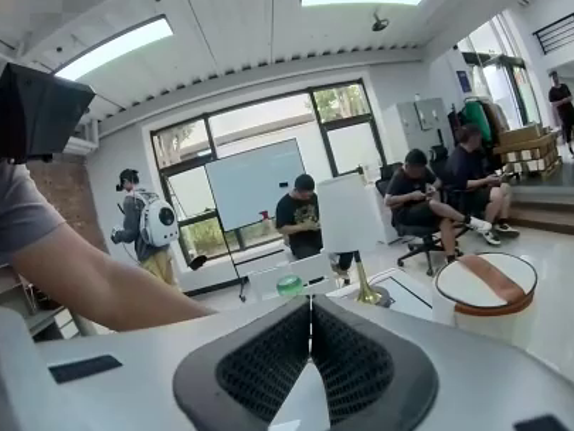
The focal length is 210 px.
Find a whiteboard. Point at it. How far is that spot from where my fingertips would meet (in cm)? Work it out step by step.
Where the fingertips would meet: pixel (291, 293), depth: about 10.7 cm
Whiteboard: pixel (248, 182), depth: about 263.1 cm
Ahead = object depth - fingertip depth = 263.1 - 10.7 = 252.4 cm
Right of the fingertips: about -69.0 cm
Down from the fingertips: about -17.7 cm
Distance = sqrt(ahead^2 + right^2 + down^2) = sqrt(252.4^2 + (-69.0)^2 + (-17.7)^2) = 262.3 cm
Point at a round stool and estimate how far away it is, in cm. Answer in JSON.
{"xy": [482, 295], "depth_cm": 20.7}
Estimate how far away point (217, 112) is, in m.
3.104
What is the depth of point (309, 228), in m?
1.985
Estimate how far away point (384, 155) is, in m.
3.422
